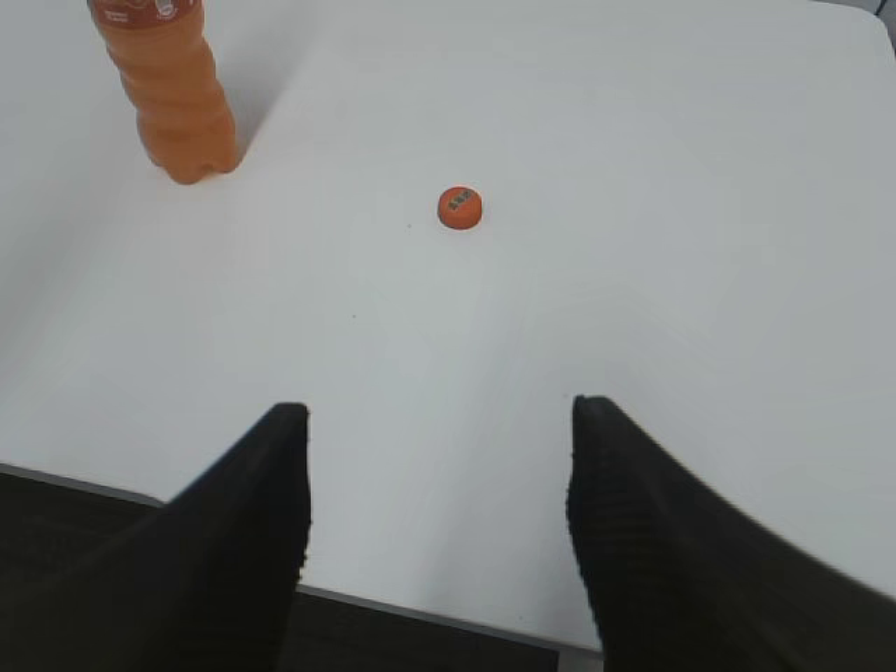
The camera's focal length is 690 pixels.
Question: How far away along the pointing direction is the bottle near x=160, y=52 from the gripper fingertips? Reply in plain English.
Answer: The forward offset of the bottle near x=160, y=52 from the gripper's fingertips along the gripper's pointing direction is 12.3 in.

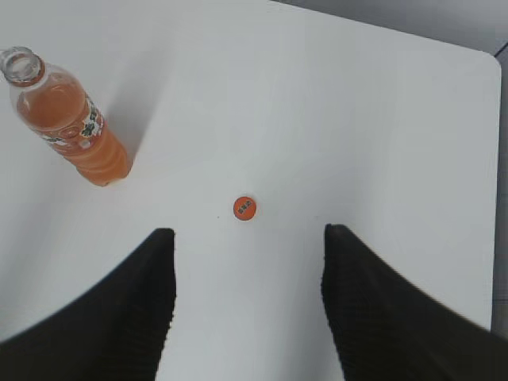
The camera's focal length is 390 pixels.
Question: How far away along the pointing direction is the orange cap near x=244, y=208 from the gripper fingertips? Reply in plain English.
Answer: The forward offset of the orange cap near x=244, y=208 from the gripper's fingertips along the gripper's pointing direction is 13.1 in.

